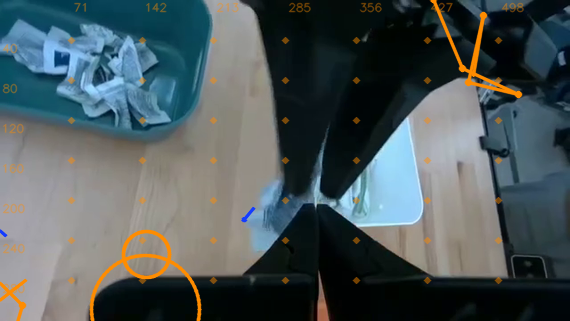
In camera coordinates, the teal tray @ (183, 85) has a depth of 307 millimetres.
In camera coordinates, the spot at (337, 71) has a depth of 93 millimetres.
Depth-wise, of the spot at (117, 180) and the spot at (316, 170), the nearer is the spot at (316, 170).
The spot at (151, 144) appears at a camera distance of 285 millimetres.
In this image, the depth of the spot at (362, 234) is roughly 78 millimetres.
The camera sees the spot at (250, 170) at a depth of 322 millimetres.
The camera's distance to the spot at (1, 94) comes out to 244 millimetres.
